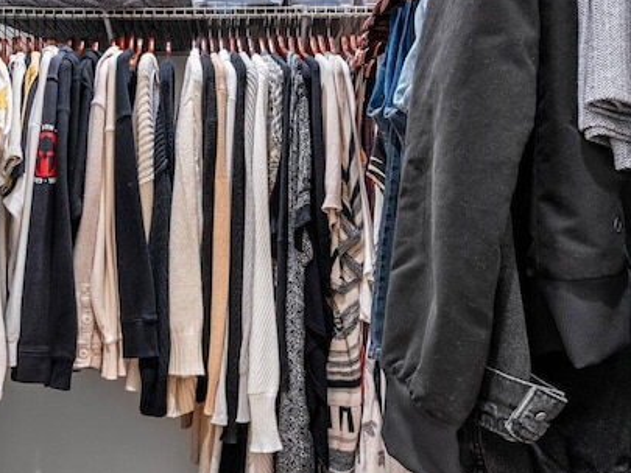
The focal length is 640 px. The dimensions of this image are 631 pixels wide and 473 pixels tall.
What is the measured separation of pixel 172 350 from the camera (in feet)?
4.66

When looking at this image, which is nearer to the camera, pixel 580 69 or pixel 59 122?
pixel 580 69

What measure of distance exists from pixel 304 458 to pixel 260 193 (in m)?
0.60

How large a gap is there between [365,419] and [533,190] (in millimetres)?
920

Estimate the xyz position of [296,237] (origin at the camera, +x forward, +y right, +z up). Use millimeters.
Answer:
(1444, -42, -2)

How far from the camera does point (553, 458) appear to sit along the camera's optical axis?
63 cm

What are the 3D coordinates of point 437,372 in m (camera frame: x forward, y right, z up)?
(0.59, 0.11, -0.12)

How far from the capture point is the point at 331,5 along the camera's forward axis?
5.47 ft

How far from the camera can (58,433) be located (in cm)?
197

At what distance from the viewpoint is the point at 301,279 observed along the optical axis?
145cm

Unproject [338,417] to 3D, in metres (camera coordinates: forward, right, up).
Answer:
(1.44, 0.05, -0.41)

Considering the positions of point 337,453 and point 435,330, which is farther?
point 337,453

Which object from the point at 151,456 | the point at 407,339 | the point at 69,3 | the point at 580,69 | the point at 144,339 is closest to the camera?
the point at 580,69

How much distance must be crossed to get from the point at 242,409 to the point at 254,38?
3.44 feet

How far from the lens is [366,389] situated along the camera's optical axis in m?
1.42

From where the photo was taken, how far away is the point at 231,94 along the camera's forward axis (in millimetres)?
1492

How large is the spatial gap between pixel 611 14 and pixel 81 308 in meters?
1.19

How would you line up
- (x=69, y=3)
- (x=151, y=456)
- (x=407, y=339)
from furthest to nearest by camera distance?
(x=151, y=456) > (x=69, y=3) > (x=407, y=339)

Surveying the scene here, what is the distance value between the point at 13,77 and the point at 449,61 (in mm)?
1197

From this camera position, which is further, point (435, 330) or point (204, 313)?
point (204, 313)

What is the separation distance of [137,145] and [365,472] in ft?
2.90

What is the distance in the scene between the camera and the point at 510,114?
573mm

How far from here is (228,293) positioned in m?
1.45
